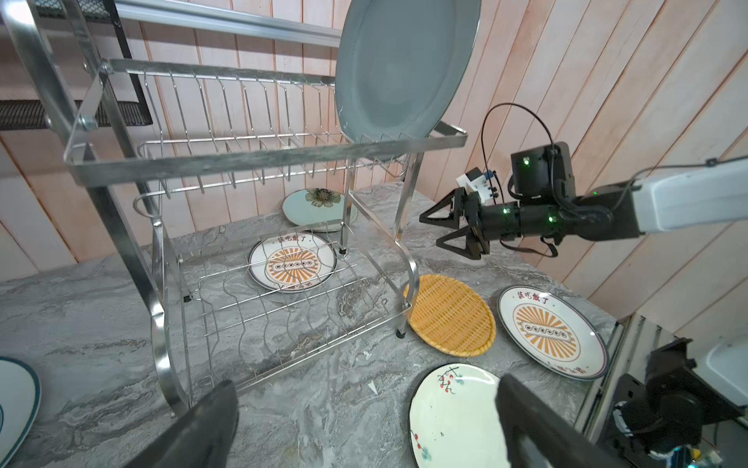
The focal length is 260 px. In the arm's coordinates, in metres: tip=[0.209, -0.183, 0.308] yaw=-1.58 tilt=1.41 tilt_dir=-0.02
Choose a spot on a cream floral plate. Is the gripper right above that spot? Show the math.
Cream floral plate: at (453, 413)
Where the gripper would land: below the image
Offset right in the image ≈ 0.165 m
Offset up in the image ≈ 0.121 m
Image right, in the arm's axes = (cos(yaw), sin(yaw)) = (cos(-1.58), sin(-1.58)) = (-0.009, -1.000)
Image up, in the arm's axes = (-sin(yaw), cos(yaw)) = (1.000, -0.009)
Move = offset right · image right + offset up · image up = 0.165 · (-0.009, -1.000) + 0.121 · (1.000, -0.009) = (0.120, -0.166) m
Goal = tip + move = (0.209, -0.183) + (0.120, -0.166) = (0.329, -0.349) m
Length of the move = √(0.120² + (-0.166)²) = 0.205 m
Lined up (within 0.02 m)? 0.205 ≥ 0.02, so no
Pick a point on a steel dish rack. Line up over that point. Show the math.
Steel dish rack: at (242, 162)
Where the gripper would land: below the image
Offset right in the image ≈ -0.080 m
Offset up in the image ≈ 0.114 m
Image right, in the arm's axes = (cos(yaw), sin(yaw)) = (cos(-1.58), sin(-1.58)) = (-0.009, -1.000)
Image up, in the arm's axes = (-sin(yaw), cos(yaw)) = (1.000, -0.009)
Move = offset right · image right + offset up · image up = -0.080 · (-0.009, -1.000) + 0.114 · (1.000, -0.009) = (0.115, 0.079) m
Goal = tip + move = (0.209, -0.183) + (0.115, 0.079) = (0.324, -0.104) m
Length of the move = √(0.115² + 0.079²) = 0.140 m
Lined up before the move (within 0.02 m)? 0.140 ≥ 0.02, so no
